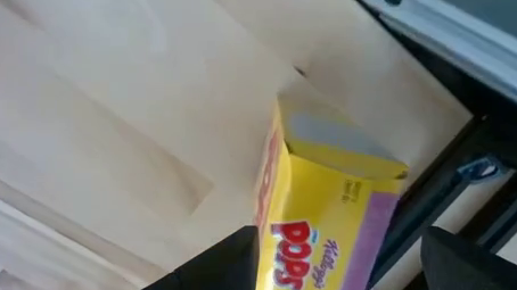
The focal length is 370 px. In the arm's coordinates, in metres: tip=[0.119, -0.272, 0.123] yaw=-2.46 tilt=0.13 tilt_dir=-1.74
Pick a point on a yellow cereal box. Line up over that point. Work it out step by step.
Yellow cereal box: pixel (330, 181)
Going straight down, the gripper lands at: (340, 230)
Error right in the picture ≈ -0.004 m
Error up in the picture ≈ 0.017 m
Picture right, in the arm's axes = (cos(yaw), sin(yaw)) = (cos(-2.46), sin(-2.46)) = (-0.777, -0.630)
Picture up, in the arm's axes = (-sin(yaw), cos(yaw)) = (0.630, -0.777)
Move = error right × picture right + error up × picture up = -0.004 × (-0.777, -0.630) + 0.017 × (0.630, -0.777) = (0.014, -0.011) m
Target = tip + move = (0.119, -0.272) + (0.014, -0.011) = (0.133, -0.283) m
Length of the move = √(0.014² + (-0.011)²) = 0.018 m
Lined up before the move (within 0.02 m)? 0.018 < 0.02, so yes
